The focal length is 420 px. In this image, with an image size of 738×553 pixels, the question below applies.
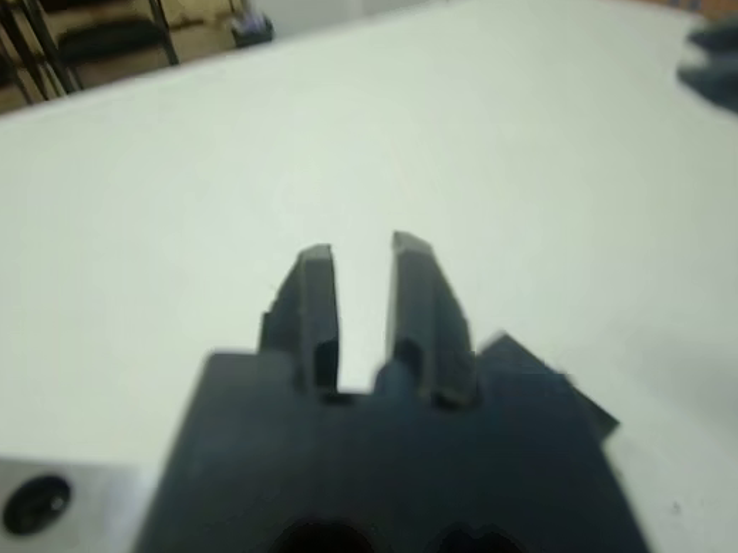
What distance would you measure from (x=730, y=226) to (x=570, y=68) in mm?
274

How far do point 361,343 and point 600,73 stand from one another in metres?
0.42

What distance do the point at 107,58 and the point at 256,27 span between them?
0.80 metres

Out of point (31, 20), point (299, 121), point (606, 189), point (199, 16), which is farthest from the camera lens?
point (199, 16)

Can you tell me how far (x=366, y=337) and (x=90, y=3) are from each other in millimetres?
2399

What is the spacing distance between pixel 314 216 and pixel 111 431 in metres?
0.17

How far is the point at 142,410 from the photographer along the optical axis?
18.9cm

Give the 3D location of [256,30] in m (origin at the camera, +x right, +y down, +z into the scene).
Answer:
(-0.616, -1.347, 2.310)

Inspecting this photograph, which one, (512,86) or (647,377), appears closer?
(647,377)

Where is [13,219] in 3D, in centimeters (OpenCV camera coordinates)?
(-26.2, -4.2, 30.3)

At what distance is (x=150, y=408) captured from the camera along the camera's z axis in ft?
0.62

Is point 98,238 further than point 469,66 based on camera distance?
No

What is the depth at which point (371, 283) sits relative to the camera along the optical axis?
0.791ft

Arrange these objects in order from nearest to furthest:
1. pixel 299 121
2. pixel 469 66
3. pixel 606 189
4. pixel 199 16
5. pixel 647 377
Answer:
1. pixel 647 377
2. pixel 606 189
3. pixel 299 121
4. pixel 469 66
5. pixel 199 16

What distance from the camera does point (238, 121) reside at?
403 millimetres

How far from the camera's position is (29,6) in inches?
67.05

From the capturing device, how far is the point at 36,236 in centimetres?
28.8

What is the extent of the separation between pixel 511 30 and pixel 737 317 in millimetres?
490

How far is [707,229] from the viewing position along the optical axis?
0.27m

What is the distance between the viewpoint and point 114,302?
0.24 metres

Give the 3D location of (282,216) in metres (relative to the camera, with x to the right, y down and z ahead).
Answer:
(-0.060, -0.042, 0.291)

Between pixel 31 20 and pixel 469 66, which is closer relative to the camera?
pixel 469 66

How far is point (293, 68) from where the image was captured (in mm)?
501
